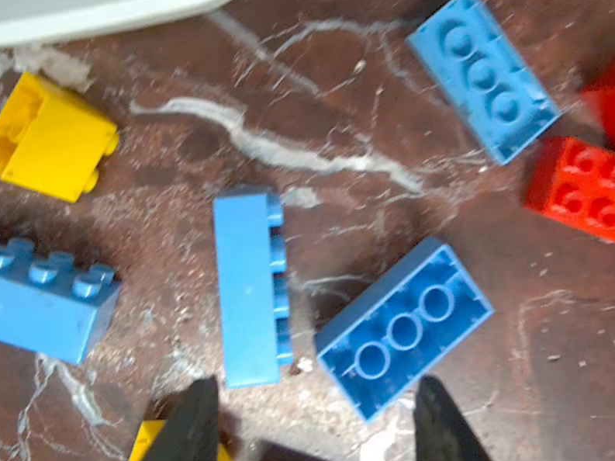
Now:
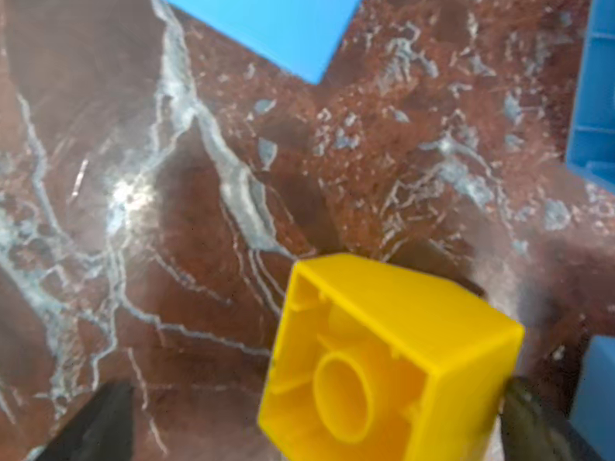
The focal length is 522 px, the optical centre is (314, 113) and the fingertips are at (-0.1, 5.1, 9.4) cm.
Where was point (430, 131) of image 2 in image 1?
[167, 349]
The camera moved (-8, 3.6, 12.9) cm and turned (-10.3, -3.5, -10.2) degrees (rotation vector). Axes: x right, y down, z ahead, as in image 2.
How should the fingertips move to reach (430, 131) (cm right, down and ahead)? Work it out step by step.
Same point in image 1: (167, 349)
Lens distortion: small
Corrected for the turn = (167, 349) rotated by (10.3, 3.5, 10.2) degrees = (180, 217)
Disparity in x = 180 - 430 = -250 px
Pixels from centre = 180 - 314 = -134 px
Depth = (focal length * move right - pixels from centre * move ahead) / disparity = (522 * (-8) - (-134) * 12.9) / (-250) = (-4176 - (-1728.6)) / (-250) = -2447.4 / (-250) = 9.8 cm
Right of the camera = (x - centre x) * depth / focal length = (430 - 314) * 9.8 / 522 = 2.2 cm
Down from the camera = (y - centre y) * depth / focal length = (131 - 113) * 9.8 / 522 = 0.3 cm
Offset = (right, down, depth) - fingertips = (2.2, 0.3, 9.8) - (-0.1, 5.1, 9.4) = (2.3, -4.8, 0.4) cm
Between the fingers? no
